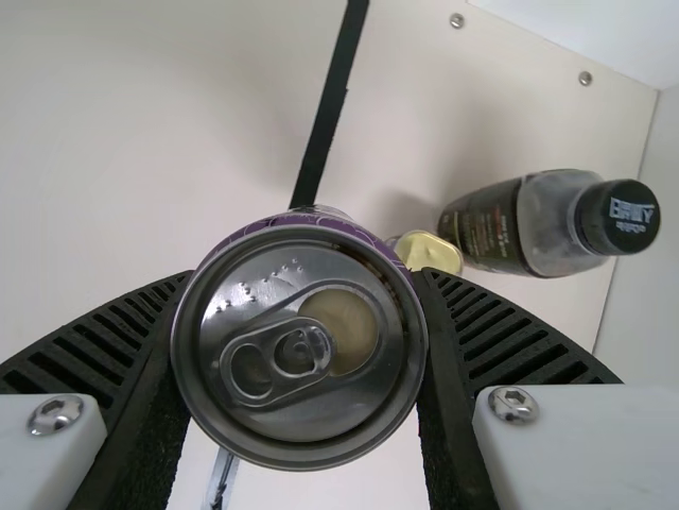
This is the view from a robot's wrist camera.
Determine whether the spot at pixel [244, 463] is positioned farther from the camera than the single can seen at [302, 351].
yes
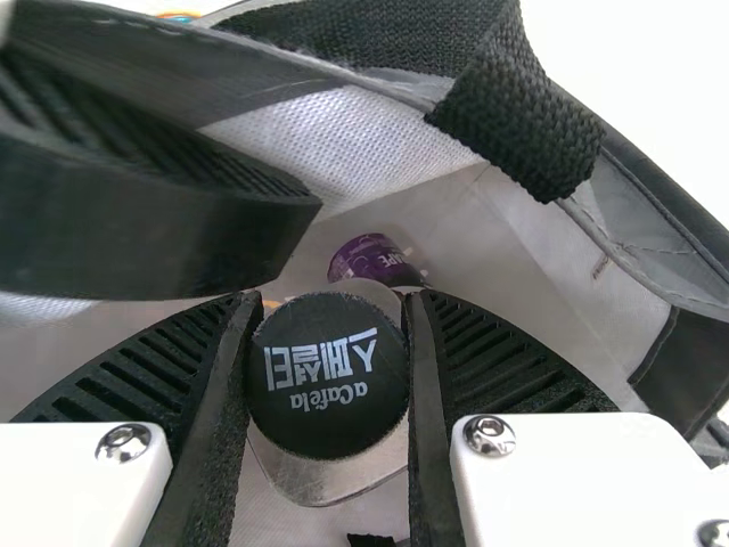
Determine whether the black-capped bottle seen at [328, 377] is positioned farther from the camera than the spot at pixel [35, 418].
yes
